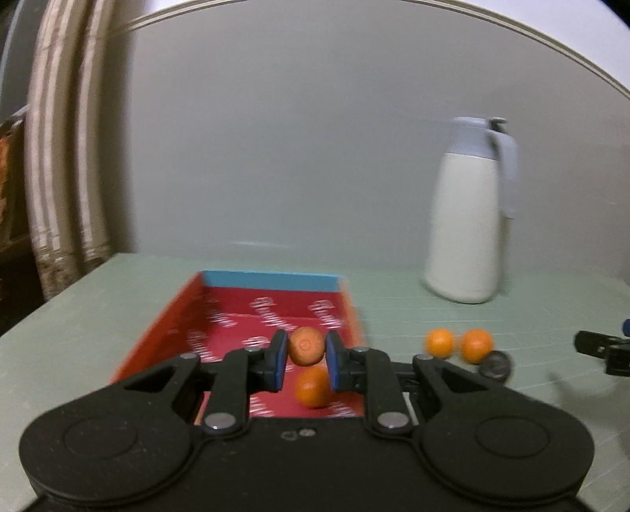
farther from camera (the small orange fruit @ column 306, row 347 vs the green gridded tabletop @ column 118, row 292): green gridded tabletop
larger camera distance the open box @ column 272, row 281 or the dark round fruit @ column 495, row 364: open box
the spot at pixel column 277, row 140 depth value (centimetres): 48.7
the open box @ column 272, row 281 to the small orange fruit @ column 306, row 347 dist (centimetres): 20.6
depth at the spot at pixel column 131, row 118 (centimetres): 48.4
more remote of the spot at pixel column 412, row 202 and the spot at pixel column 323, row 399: spot at pixel column 412, row 202
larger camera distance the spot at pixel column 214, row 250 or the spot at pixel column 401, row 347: spot at pixel column 214, row 250
